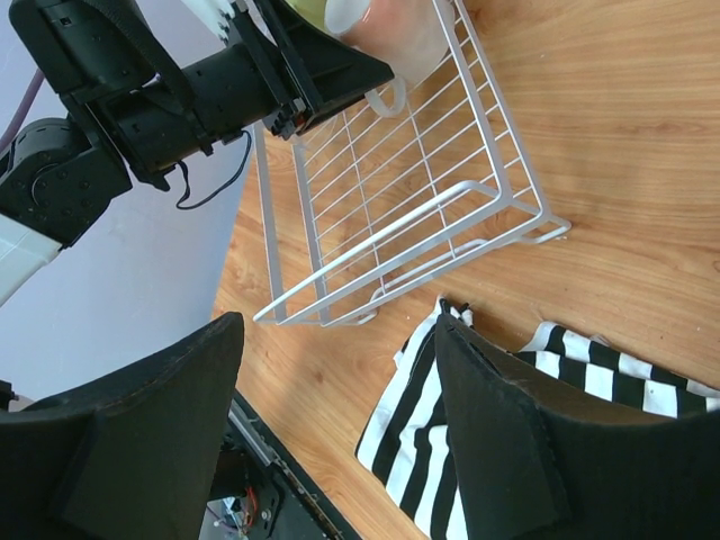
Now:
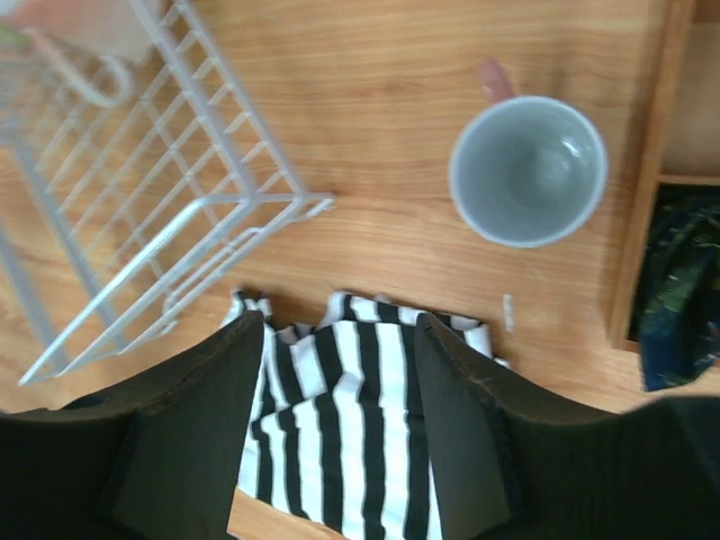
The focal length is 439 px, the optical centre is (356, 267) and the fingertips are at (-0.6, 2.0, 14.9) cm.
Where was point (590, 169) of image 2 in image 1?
out of view
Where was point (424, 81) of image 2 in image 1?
[711, 123]
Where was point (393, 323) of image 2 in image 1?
[608, 368]
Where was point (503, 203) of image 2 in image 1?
out of view
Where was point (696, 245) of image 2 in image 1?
out of view
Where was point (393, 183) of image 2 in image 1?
[644, 224]
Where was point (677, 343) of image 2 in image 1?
out of view
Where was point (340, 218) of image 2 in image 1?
[570, 250]
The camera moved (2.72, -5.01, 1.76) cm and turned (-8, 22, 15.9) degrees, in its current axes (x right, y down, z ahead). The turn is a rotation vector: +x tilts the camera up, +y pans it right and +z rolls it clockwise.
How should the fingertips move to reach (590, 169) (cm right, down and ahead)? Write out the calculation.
In image 1: out of view, so can't triangulate
Depth: about 20.4 cm
Right of the camera = (x - centre x) * depth / focal length = (590 - 356) * 20.4 / 439 = 10.9 cm
Down from the camera = (y - centre y) * depth / focal length = (169 - 267) * 20.4 / 439 = -4.6 cm
Offset = (right, down, depth) - fingertips = (10.9, -4.6, 20.4) - (-0.6, 2.0, 14.9) = (11.5, -6.6, 5.5) cm
Between the fingers? no
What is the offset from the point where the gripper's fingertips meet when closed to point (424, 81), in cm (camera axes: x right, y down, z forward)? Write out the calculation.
In image 1: (711, 123)
Lens distortion: small
Without the rotation = (711, 123) rotated by (8, -22, -15.9) degrees = (454, 24)
Shift in y = 24 - 81 = -57 px
Pixels from centre = 24 - 267 = -243 px
Depth = (focal length * move down - pixels from centre * move ahead) / shift = (439 * (-5.01) - (-243) * 1.76) / (-57) = (-2199.39 - (-427.68)) / (-57) = -1771.71 / (-57) = 31.1 cm
Right of the camera = (x - centre x) * depth / focal length = (424 - 356) * 31.1 / 439 = 4.8 cm
Down from the camera = (y - centre y) * depth / focal length = (81 - 267) * 31.1 / 439 = -13.2 cm
Offset = (right, down, depth) - fingertips = (4.8, -13.2, 31.1) - (-0.6, 2.0, 14.9) = (5.4, -15.2, 16.2) cm
Between the fingers? no
